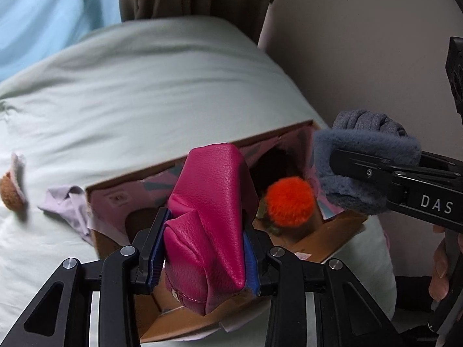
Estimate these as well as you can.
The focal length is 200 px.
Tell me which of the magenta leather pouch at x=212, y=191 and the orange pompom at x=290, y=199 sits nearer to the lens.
The magenta leather pouch.
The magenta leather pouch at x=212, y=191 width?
0.037 m.
